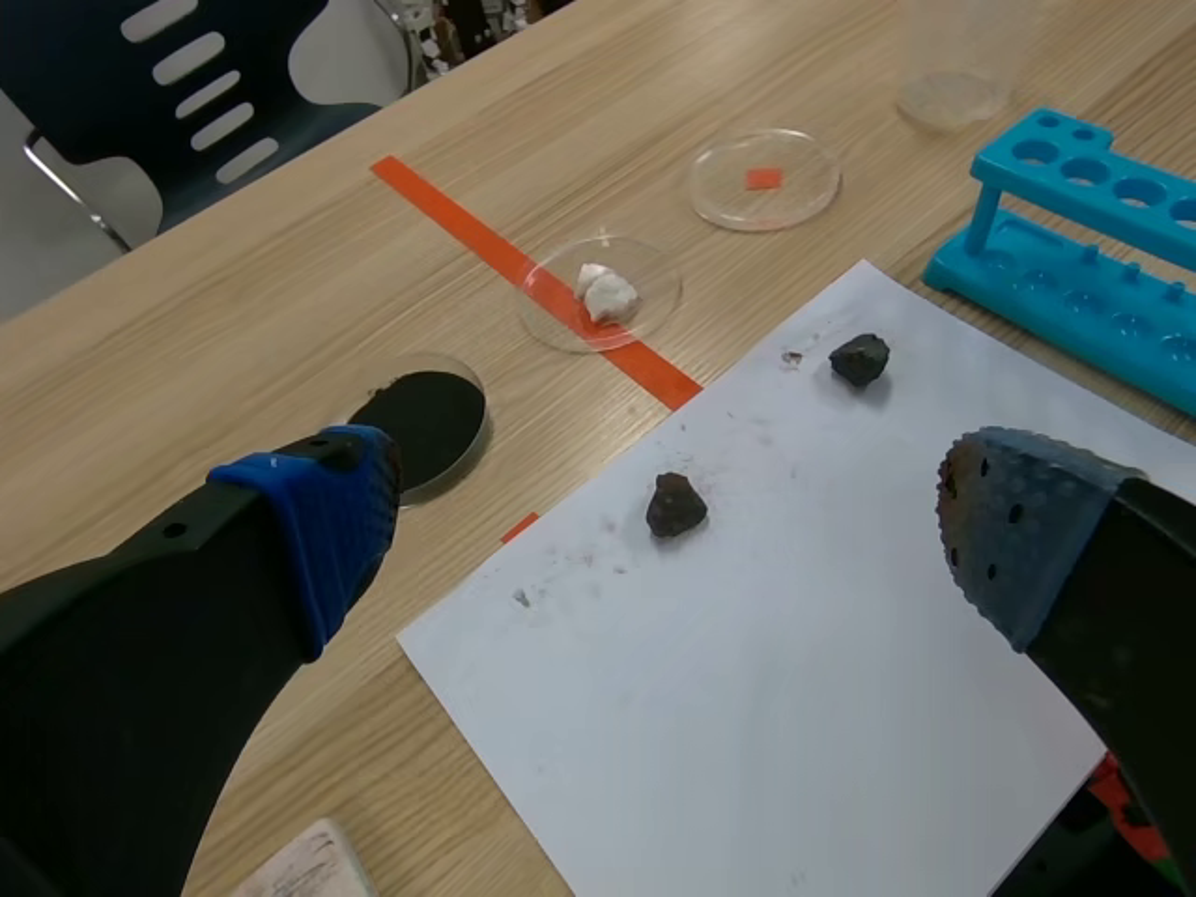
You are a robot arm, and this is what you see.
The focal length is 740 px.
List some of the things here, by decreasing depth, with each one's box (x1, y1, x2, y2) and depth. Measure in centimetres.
1. dark blue chair: [0, 0, 377, 250], 103.5 cm
2. clear petri dish: [690, 129, 841, 232], 44.3 cm
3. clear plastic cup: [897, 0, 1041, 131], 42.3 cm
4. clear petri dish: [516, 234, 682, 353], 41.1 cm
5. white rock: [576, 263, 613, 299], 40.2 cm
6. white rock: [585, 271, 639, 323], 39.0 cm
7. clear petri dish: [333, 353, 491, 506], 37.6 cm
8. dark rock: [830, 333, 890, 389], 33.4 cm
9. blue test tube rack: [923, 108, 1196, 415], 32.9 cm
10. dark rock: [647, 473, 708, 538], 30.7 cm
11. white paper sheet: [400, 263, 1196, 897], 28.2 cm

